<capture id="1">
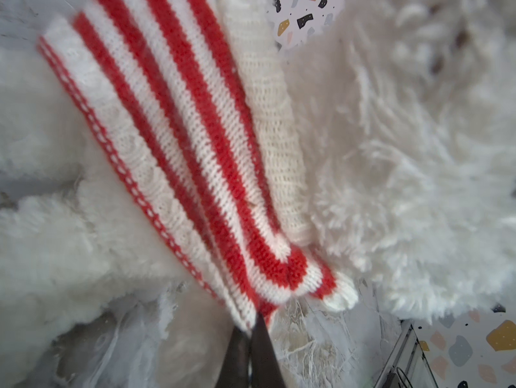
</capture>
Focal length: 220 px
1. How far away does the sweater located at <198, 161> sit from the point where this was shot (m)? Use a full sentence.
From the lens, the sweater located at <198, 161> is about 0.084 metres away.
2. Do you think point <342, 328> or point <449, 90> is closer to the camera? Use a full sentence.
Weighing point <342, 328> against point <449, 90> for camera distance, the nearer is point <449, 90>.
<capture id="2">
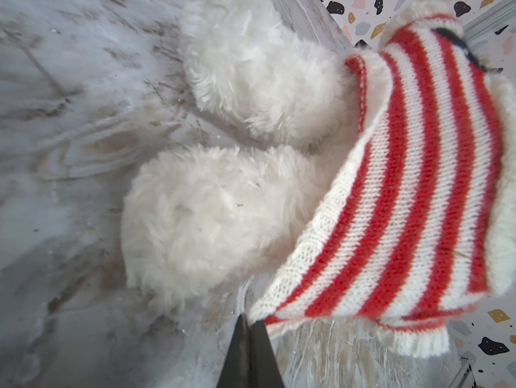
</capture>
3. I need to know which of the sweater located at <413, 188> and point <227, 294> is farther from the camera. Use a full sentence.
Out of the sweater located at <413, 188> and point <227, 294>, the one further from the camera is point <227, 294>.
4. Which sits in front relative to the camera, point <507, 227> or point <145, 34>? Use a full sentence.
Checking point <507, 227> against point <145, 34>, the one with less depth is point <507, 227>.
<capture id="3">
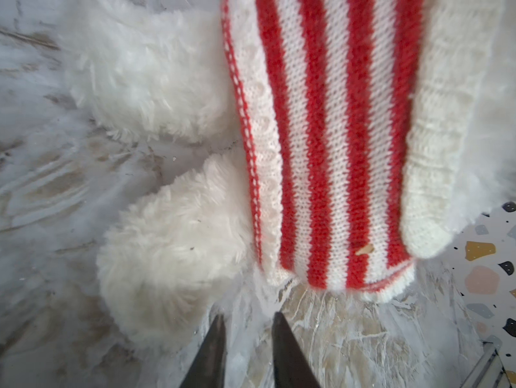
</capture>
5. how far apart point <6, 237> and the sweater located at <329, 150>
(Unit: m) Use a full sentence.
Measured point to point, point <6, 237> and the sweater located at <329, 150> are 0.158 metres apart.
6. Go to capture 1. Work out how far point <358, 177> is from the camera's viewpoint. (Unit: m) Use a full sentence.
Looking through the camera, point <358, 177> is about 0.071 metres away.
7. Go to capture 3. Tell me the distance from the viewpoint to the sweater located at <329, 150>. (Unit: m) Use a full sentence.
The distance between the lens and the sweater located at <329, 150> is 0.089 metres.
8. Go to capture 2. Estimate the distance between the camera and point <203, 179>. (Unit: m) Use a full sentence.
The image puts point <203, 179> at a depth of 0.092 metres.
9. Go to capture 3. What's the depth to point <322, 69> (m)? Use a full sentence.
From where the picture was taken, point <322, 69> is about 0.083 metres away.
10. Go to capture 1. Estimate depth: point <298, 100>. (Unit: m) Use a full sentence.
From where the picture was taken, point <298, 100> is about 0.084 metres away.
